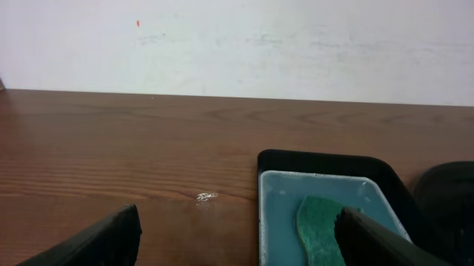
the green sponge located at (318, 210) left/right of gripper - right
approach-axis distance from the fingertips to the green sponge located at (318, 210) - 13.2 cm
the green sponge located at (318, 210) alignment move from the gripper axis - right 8.9 cm, down 12.3 cm
